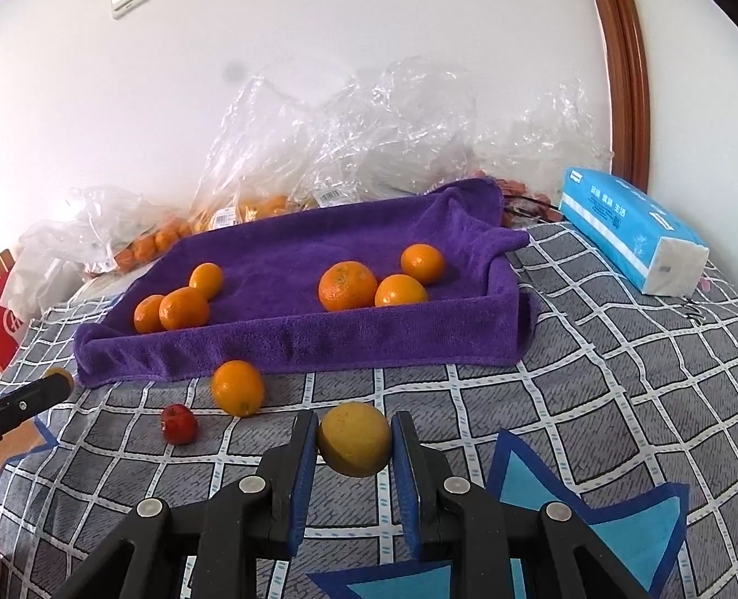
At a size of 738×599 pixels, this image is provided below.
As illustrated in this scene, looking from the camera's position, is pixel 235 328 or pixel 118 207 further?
pixel 118 207

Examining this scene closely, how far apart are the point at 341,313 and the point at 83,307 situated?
16.61 inches

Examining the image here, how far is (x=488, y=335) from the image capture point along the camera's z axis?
18.2 cm

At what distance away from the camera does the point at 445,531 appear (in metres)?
0.059

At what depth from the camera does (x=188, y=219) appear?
1.520ft

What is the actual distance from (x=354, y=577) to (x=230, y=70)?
0.604 m

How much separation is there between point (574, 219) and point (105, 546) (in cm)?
40.1

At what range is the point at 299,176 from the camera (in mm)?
441

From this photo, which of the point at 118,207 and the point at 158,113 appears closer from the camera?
the point at 118,207

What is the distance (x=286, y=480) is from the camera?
0.233 feet

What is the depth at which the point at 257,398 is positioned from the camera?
17.5 centimetres

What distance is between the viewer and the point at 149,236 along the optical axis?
44.9 cm

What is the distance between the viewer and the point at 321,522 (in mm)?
121

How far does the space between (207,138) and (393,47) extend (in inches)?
12.77

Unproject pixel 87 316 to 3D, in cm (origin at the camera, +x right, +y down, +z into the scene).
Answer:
(-36.8, 1.1, 33.5)

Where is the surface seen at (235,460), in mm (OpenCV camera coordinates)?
(-69, 83, 152)

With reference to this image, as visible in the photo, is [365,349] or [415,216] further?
[415,216]

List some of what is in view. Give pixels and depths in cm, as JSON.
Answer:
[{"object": "yellow fruit", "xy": [355, 440], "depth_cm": 9.7}, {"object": "blue tissue pack", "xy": [630, 230], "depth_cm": 21.7}]
